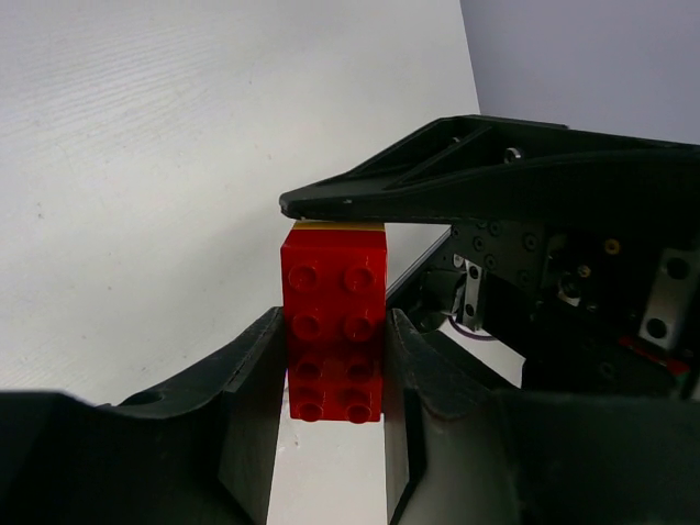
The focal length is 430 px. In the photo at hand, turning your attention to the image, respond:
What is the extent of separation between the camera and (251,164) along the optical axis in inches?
15.61

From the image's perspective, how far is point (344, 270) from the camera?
127mm

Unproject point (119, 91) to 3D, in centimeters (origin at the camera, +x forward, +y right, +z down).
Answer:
(31.0, -16.8, -12.5)

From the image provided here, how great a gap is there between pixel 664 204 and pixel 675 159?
10 millimetres

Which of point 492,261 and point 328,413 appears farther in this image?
point 492,261

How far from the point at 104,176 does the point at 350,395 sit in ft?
0.879

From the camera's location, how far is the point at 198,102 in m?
0.354

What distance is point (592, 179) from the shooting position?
0.358ft

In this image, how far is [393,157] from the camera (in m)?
0.164

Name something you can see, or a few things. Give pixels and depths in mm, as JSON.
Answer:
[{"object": "red brick", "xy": [334, 328], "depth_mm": 133}]

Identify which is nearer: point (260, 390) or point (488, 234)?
point (260, 390)

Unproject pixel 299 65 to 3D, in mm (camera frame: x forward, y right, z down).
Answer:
(422, -50, -194)

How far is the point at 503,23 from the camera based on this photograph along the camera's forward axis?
63.3 cm

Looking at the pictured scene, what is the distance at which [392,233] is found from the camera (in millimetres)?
558

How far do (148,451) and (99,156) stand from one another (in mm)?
316

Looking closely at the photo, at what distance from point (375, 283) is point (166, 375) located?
29.7cm

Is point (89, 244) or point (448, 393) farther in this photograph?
point (89, 244)

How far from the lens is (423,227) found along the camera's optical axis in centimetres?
60.5
